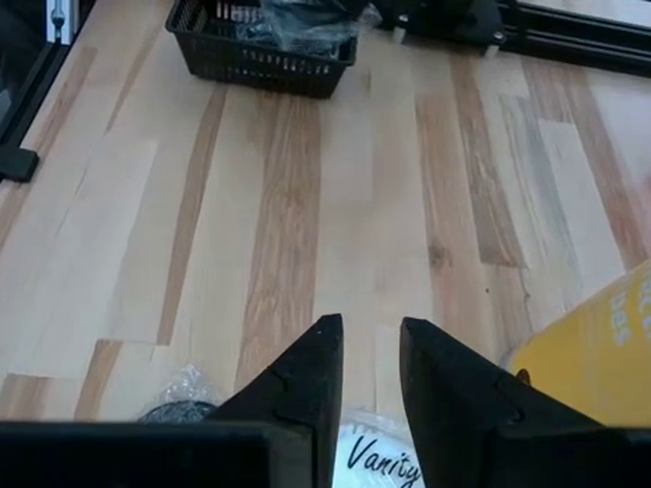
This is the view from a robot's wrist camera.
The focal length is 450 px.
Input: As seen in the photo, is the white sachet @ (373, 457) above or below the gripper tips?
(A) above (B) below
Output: (B)
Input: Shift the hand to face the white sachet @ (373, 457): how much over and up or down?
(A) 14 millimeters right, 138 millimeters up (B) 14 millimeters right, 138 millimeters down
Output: (B)
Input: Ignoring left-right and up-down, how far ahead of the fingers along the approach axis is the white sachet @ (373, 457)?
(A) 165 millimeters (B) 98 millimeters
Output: (B)
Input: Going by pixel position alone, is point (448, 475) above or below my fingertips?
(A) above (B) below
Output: (B)
